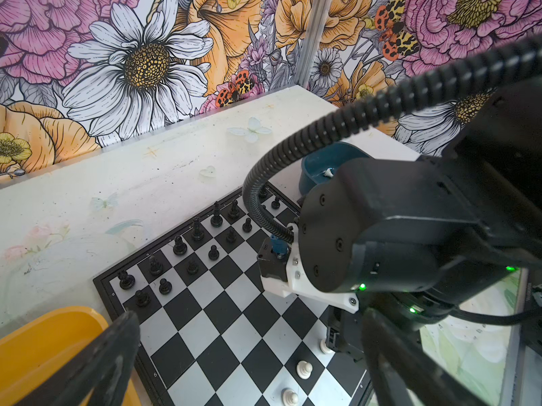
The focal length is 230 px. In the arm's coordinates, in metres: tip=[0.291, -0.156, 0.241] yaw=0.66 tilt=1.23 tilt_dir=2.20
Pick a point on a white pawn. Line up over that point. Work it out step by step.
White pawn: at (304, 368)
Spot straight below the gripper: (230, 391)
Offset right in the image ≈ 0.083 m
Offset up in the image ≈ 0.018 m
Image right, in the arm's axes = (cos(yaw), sin(yaw)) = (cos(0.66), sin(0.66)) = (0.790, 0.613)
Image up, in the arm's axes = (-sin(yaw), cos(yaw)) = (-0.613, 0.790)
Move = offset right · image right + offset up · image up = 0.083 · (0.790, 0.613) + 0.018 · (-0.613, 0.790) = (0.055, 0.065) m
New position = tip + move = (0.291, -0.156) + (0.055, 0.065) = (0.346, -0.091) m
Length of the move = √(0.055² + 0.065²) = 0.085 m
Already lined up (within 0.02 m)? 0.085 ≥ 0.02, so no
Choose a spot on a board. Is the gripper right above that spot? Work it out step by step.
Board: at (227, 337)
Spot straight below the gripper: (230, 391)
Offset right in the image ≈ -0.007 m
Offset up in the image ≈ 0.048 m
Image right, in the arm's axes = (cos(yaw), sin(yaw)) = (cos(0.66), sin(0.66)) = (0.790, 0.613)
Image up, in the arm's axes = (-sin(yaw), cos(yaw)) = (-0.613, 0.790)
Move = offset right · image right + offset up · image up = -0.007 · (0.790, 0.613) + 0.048 · (-0.613, 0.790) = (-0.035, 0.034) m
New position = tip + move = (0.291, -0.156) + (-0.035, 0.034) = (0.256, -0.122) m
Length of the move = √((-0.035)² + 0.034²) = 0.049 m
Lined up (within 0.02 m)? 0.049 ≥ 0.02, so no
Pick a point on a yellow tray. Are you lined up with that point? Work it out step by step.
Yellow tray: at (3, 373)
Spot straight below the gripper: (230, 391)
Offset right in the image ≈ -0.224 m
Offset up in the image ≈ 0.012 m
Image right, in the arm's axes = (cos(yaw), sin(yaw)) = (cos(0.66), sin(0.66)) = (0.790, 0.613)
Image up, in the arm's axes = (-sin(yaw), cos(yaw)) = (-0.613, 0.790)
Move = offset right · image right + offset up · image up = -0.224 · (0.790, 0.613) + 0.012 · (-0.613, 0.790) = (-0.184, -0.128) m
New position = tip + move = (0.291, -0.156) + (-0.184, -0.128) = (0.107, -0.284) m
Length of the move = √((-0.184)² + (-0.128)²) = 0.224 m
Lined up (within 0.02 m)? 0.224 ≥ 0.02, so no
